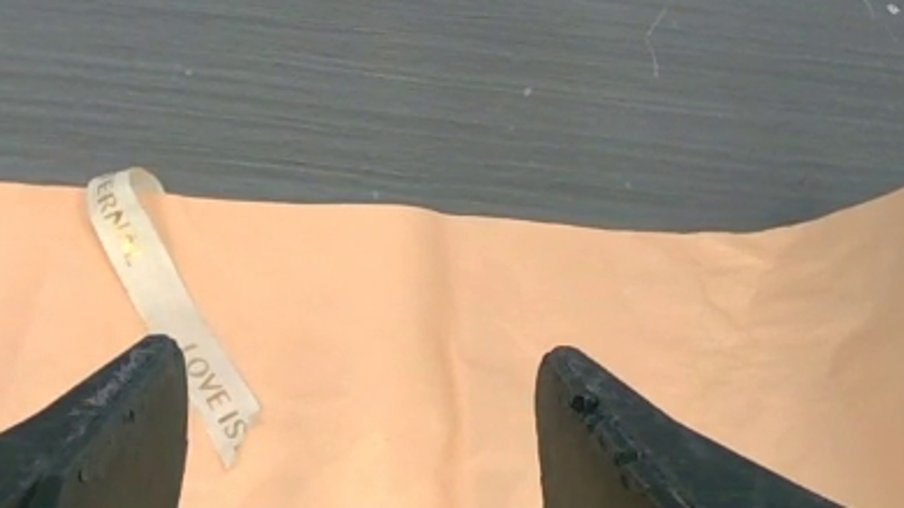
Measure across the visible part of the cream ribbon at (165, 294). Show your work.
Physical size ≈ 14.0 cm
Edges: (112, 176), (237, 450)
Size in pixels = √((237 − 112)² + (450 − 176)²) = 301 px
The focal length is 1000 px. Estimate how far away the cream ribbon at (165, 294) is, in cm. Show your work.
Distance from the camera = focal length × physical size ÷ size in pixels = 1000 × 14.0 ÷ 301 = 46.5 cm
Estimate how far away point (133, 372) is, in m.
0.127
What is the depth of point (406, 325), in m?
0.472
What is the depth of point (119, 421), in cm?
11.0
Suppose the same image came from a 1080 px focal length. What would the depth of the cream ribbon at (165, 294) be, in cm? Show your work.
Distance from the camera = focal length × physical size ÷ size in pixels = 1080 × 14.0 ÷ 301 = 50.2 cm
